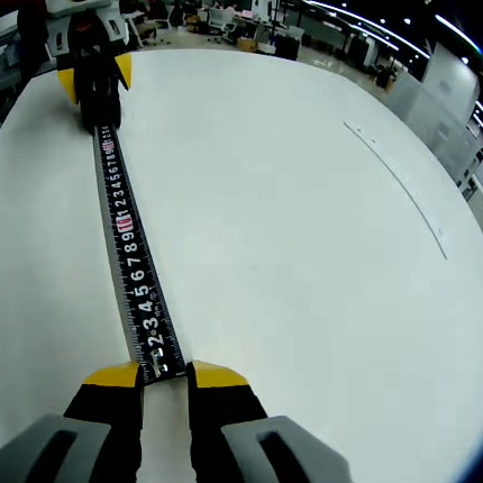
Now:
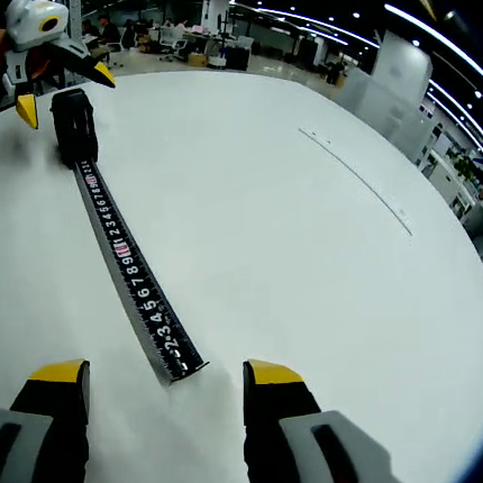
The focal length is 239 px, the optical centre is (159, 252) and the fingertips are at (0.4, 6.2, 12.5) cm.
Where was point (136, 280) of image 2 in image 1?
[132, 259]
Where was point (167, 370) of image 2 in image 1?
[144, 369]
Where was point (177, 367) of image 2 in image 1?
[154, 368]
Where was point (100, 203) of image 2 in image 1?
[112, 171]
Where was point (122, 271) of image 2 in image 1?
[119, 248]
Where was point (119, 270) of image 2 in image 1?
[116, 246]
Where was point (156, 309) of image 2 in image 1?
[147, 296]
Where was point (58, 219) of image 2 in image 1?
[71, 185]
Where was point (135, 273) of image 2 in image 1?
[133, 251]
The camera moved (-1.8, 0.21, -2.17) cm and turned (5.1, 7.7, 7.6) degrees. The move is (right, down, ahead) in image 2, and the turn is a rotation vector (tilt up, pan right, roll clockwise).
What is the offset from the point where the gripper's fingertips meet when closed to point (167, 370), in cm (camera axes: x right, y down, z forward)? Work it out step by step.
Same point in image 1: (144, 369)
Lens distortion: noticeable, but triangulation still works here
With the camera's turn undone = (144, 369) rotated by (-5.1, -7.7, -7.6) degrees = (128, 402)
Disparity in x = 128 - 167 = -39 px
Pixels from centre = 128 - 159 = -31 px
Depth = (focal length * move right - pixels from centre * move ahead) / disparity = (239 * (-1.8) - (-31) * (-2.17)) / (-39) = (-430.2 - 67.27) / (-39) = -497.47 / (-39) = 12.8 cm
Right of the camera ~ 0.5 cm
Down from the camera ~ 7.0 cm
From the fingertips = (right, down, depth) - fingertips = (0.5, 7.0, 12.8) - (0.4, 6.2, 12.5) = (0.1, 0.8, 0.3) cm
Would closing now pinch that exact spot? yes
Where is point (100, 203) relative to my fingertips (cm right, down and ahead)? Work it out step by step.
Same point in image 1: (112, 171)
Lens distortion: small
With the camera's turn undone = (112, 171) rotated by (-5.1, -7.7, -7.6) degrees = (70, 200)
Disparity in x = 70 - 100 = -30 px
Pixels from centre = 70 - 159 = -89 px
Depth = (focal length * move right - pixels from centre * move ahead) / disparity = (239 * (-1.8) - (-89) * (-2.17)) / (-30) = (-430.2 - 193.13) / (-30) = -623.33 / (-30) = 20.8 cm
Right of the camera ~ -5.3 cm
Down from the camera ~ -4.3 cm
From the fingertips = (right, down, depth) - fingertips = (-5.3, -4.3, 20.8) - (0.4, 6.2, 12.5) = (-5.7, -10.5, 8.3) cm
Would closing now pinch that exact spot? no
